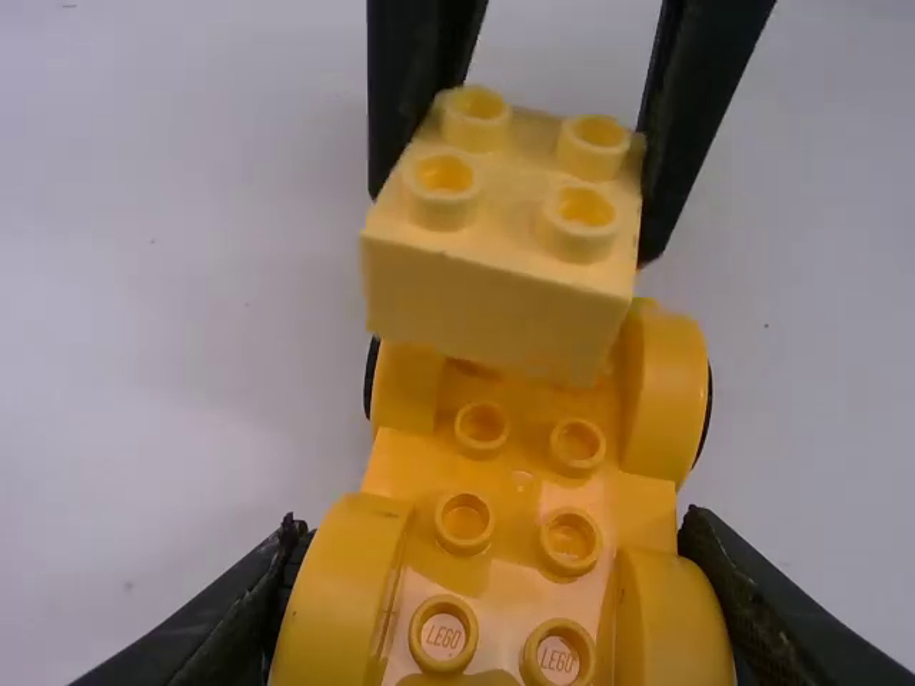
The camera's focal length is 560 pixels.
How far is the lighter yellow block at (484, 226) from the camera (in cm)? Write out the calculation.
Real size ≈ 3.2 cm
Opposite edges: (377, 201), (634, 261)
Apparent size = √((634 - 377)² + (261 - 201)²) = 264 px
Depth = focal length · real size / apparent size = 560 · 3.2 / 264 = 6.8 cm
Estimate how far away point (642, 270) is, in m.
0.152
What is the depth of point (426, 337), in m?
0.077
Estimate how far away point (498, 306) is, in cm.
7.0
